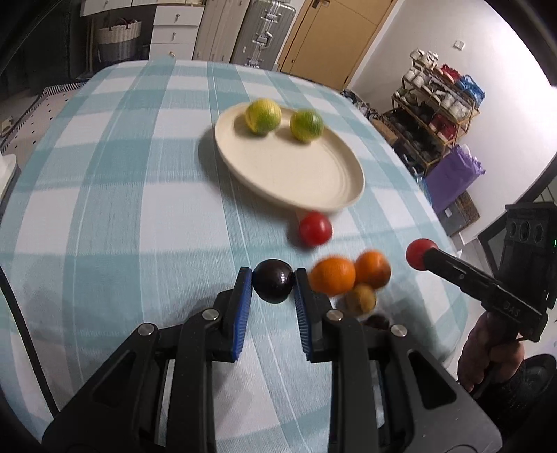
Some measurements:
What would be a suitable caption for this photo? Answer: Robot grippers at a fruit-laden table
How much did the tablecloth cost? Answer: The price of the tablecloth cannot be determined from the photo.
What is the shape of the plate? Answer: Round
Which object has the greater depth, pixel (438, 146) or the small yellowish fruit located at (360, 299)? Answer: pixel (438, 146)
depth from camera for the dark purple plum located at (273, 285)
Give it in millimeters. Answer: 125
